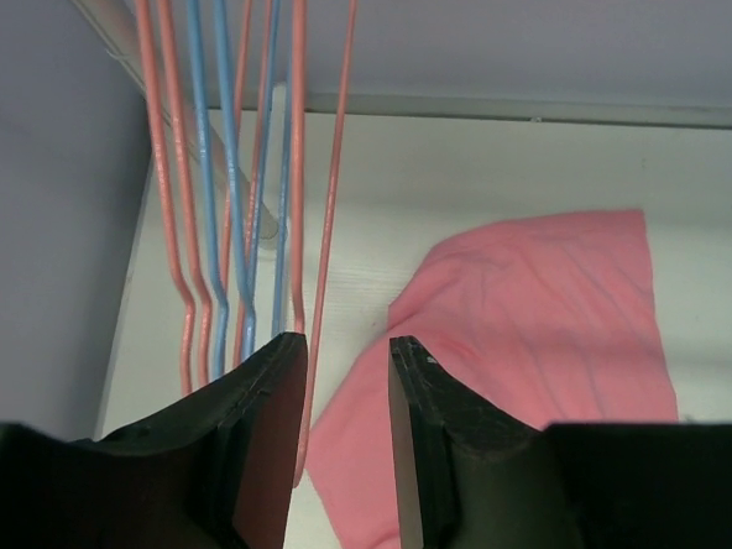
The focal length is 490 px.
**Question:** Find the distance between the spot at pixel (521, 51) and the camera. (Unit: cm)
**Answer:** 50.6

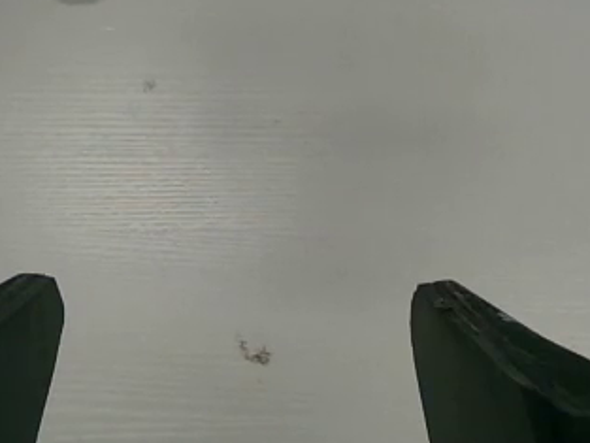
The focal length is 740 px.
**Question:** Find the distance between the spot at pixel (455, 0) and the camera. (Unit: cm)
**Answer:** 44.4

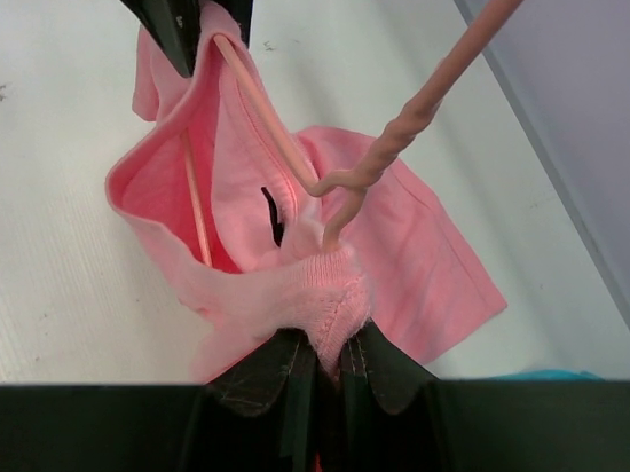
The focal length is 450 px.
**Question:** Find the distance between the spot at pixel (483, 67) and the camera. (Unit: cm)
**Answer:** 60.1

